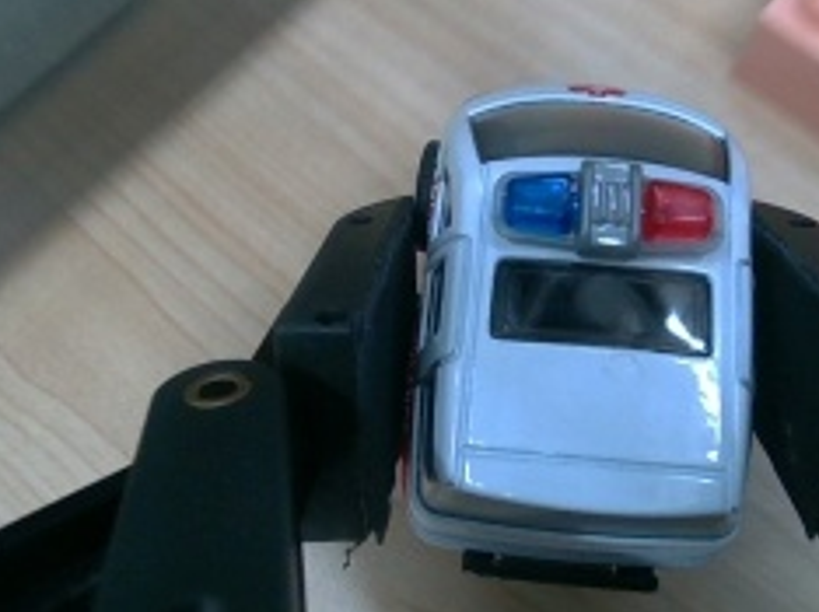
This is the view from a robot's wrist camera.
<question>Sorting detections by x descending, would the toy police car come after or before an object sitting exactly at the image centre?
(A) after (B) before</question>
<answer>(B)</answer>
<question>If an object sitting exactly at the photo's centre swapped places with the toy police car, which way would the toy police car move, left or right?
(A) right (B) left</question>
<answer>(B)</answer>
